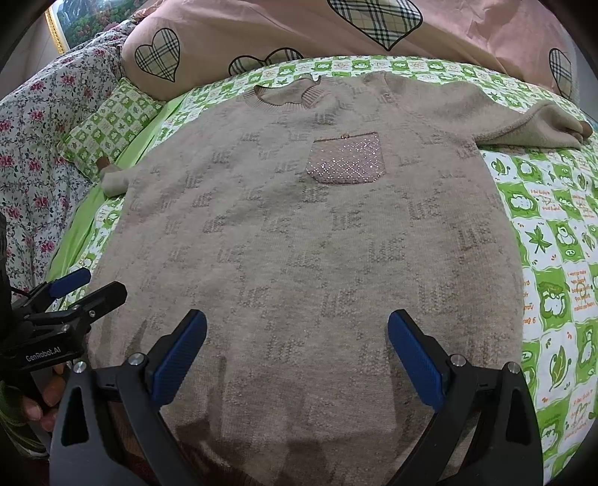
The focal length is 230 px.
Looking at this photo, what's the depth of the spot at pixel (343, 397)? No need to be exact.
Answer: Roughly 11 cm from the viewpoint.
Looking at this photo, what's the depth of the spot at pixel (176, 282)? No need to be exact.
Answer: Roughly 18 cm from the viewpoint.
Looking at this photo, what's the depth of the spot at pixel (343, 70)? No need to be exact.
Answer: Roughly 36 cm from the viewpoint.
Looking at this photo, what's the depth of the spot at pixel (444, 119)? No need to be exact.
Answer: Roughly 21 cm from the viewpoint.
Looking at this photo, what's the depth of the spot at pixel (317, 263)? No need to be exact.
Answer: Roughly 16 cm from the viewpoint.
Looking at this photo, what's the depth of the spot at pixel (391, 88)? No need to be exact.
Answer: Roughly 27 cm from the viewpoint.
